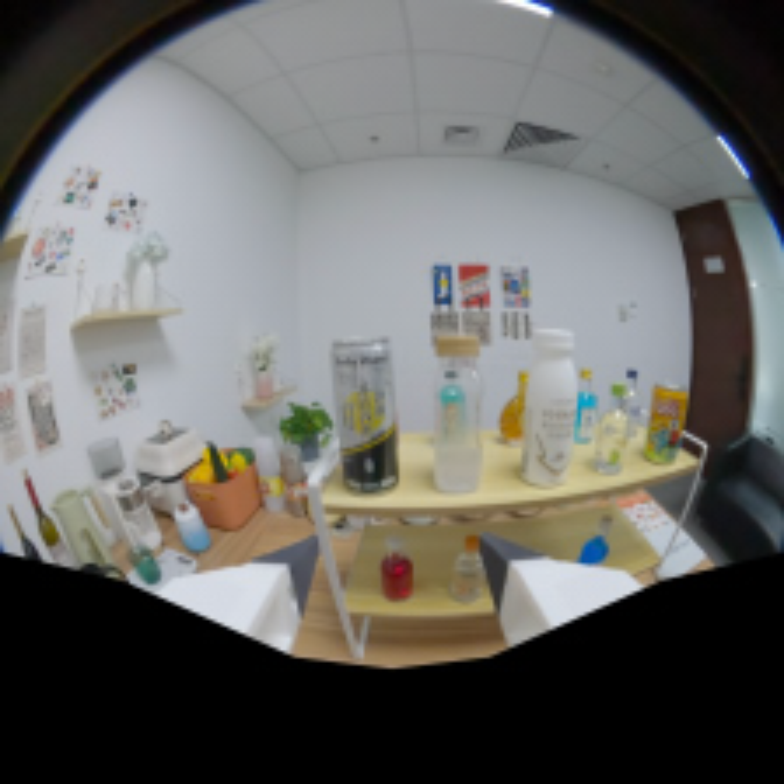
Prompt: How wide must the gripper open to fit around the dark can located at (365,418)?
Response: 1.9 inches

Prompt: Is the orange basket located at (225,491) or the two-tier wooden shelf located at (509,495) the nearer one?
Response: The two-tier wooden shelf

Prompt: Is the red can located at (397,575) farther from the camera than the white bottle located at (551,411), or is it the other way around?
Response: The red can

